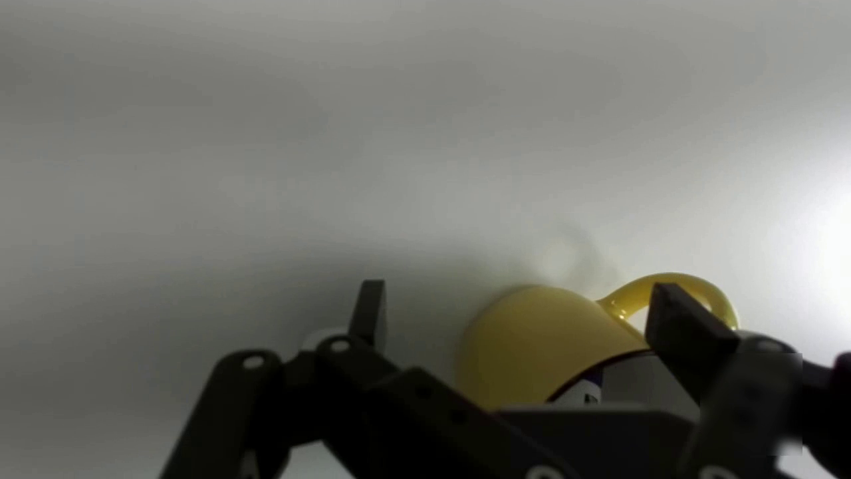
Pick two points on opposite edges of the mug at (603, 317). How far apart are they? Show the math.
Actual span: about 12.1 cm
Edges: (455, 375), (703, 279)
Span in pixels = sqrt((703 - 455)^2 + (375 - 279)^2) = 266 px
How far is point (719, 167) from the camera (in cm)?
25.7
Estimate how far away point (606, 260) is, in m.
0.256
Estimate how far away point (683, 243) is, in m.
0.265
